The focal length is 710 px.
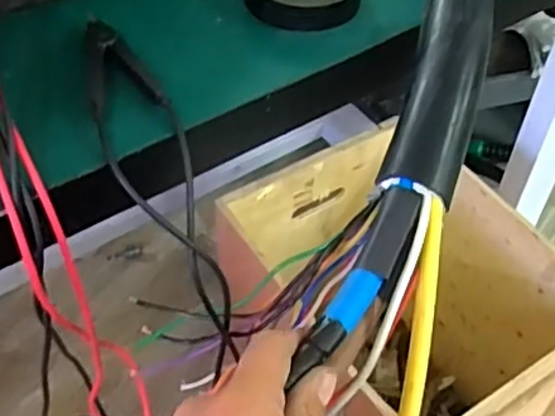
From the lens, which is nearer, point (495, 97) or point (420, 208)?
point (420, 208)

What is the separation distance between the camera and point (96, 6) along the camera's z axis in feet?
1.37

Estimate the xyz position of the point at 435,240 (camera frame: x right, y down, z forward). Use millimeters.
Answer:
(79, 16, 352)

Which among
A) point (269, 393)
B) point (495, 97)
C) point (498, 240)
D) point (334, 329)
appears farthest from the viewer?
point (495, 97)

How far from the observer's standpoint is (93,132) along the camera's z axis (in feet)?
1.14

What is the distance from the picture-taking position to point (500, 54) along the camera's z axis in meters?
1.32

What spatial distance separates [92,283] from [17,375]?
21.1 centimetres

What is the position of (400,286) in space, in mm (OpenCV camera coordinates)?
(60, 38, 343)

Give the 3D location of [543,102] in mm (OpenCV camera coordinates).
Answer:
(322, -128, 844)

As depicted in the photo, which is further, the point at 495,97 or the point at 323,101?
the point at 495,97

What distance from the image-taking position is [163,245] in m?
1.37

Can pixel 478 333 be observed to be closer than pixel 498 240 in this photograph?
No

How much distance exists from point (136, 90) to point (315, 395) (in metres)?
0.18

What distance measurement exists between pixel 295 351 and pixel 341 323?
0.95 inches

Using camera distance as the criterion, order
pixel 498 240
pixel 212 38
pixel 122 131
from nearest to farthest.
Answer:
pixel 122 131 < pixel 212 38 < pixel 498 240

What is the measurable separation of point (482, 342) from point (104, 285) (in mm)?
717

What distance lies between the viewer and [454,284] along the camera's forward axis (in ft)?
3.12

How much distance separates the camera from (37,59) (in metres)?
0.39

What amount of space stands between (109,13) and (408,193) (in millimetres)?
205

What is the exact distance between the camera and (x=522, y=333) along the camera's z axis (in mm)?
889

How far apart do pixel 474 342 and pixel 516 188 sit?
0.22 meters

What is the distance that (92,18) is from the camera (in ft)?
1.33

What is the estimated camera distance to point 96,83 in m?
0.36
